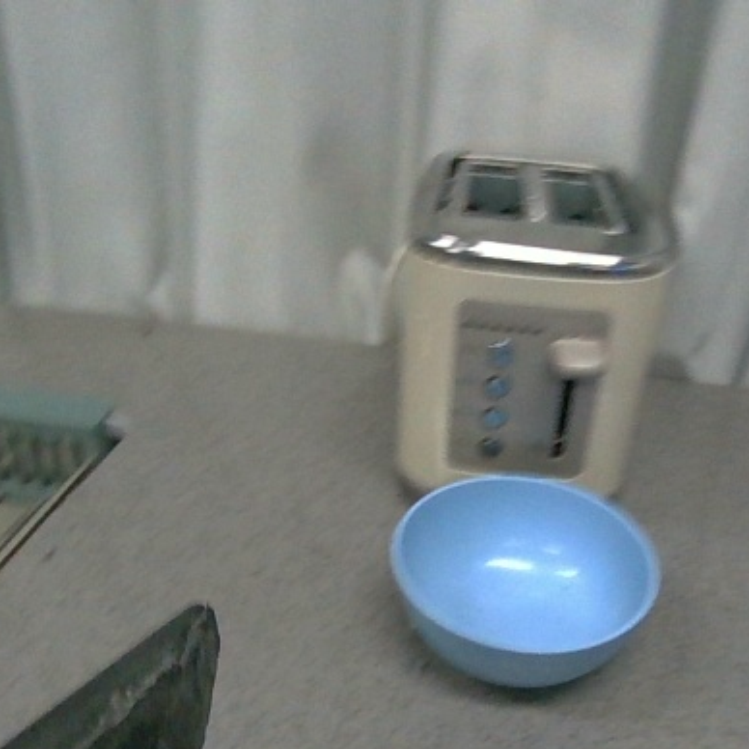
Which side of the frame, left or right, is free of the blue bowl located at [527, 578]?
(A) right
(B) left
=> B
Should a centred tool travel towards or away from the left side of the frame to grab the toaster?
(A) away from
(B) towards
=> A
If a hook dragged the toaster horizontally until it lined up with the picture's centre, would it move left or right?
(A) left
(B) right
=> A
